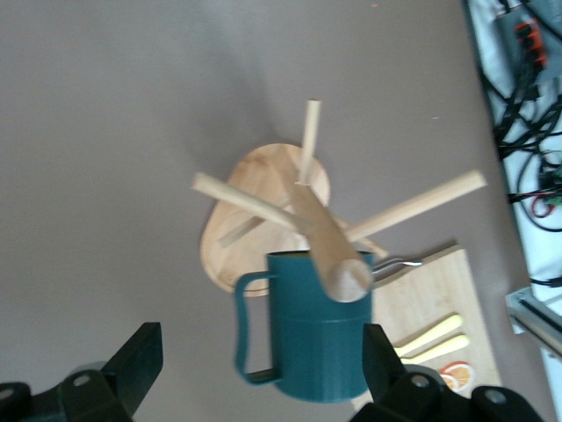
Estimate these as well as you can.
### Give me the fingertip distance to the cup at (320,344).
6.9 cm

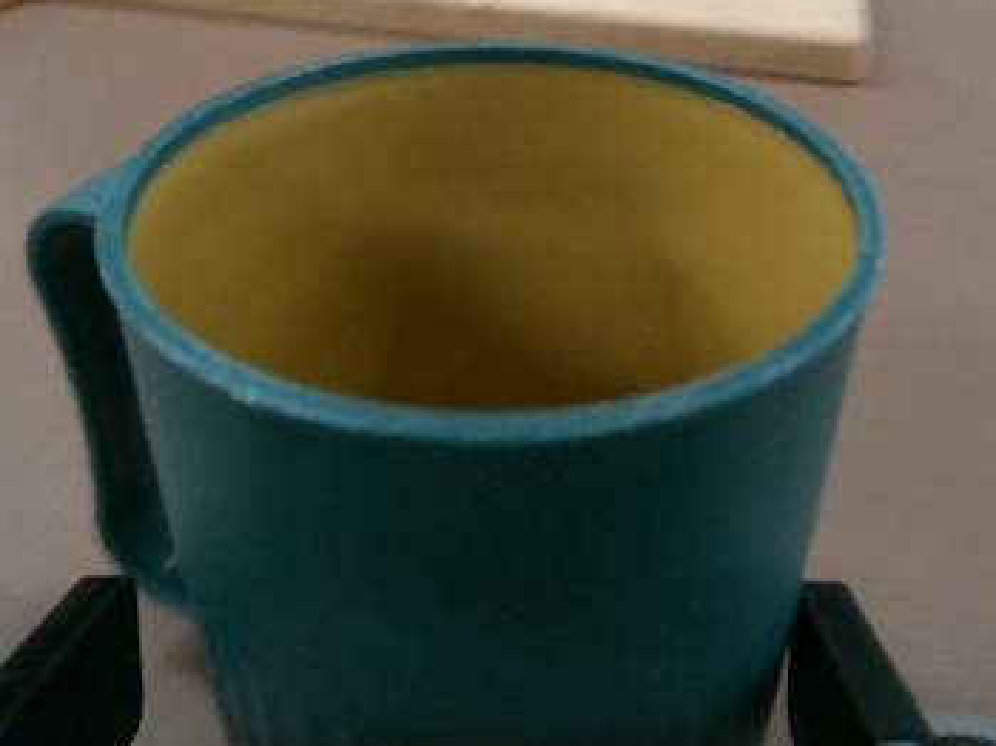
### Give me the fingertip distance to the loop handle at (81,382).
6.7 cm

